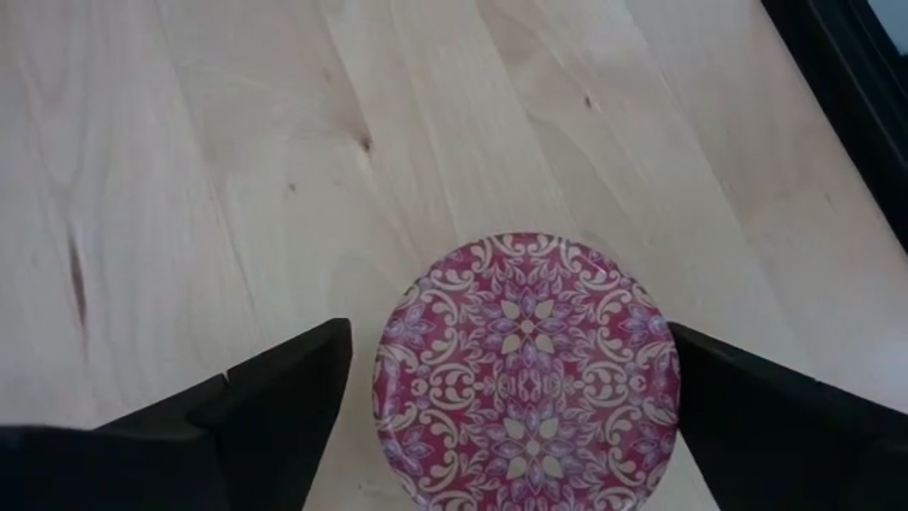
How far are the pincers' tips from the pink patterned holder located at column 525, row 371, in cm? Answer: approx. 2.2 cm
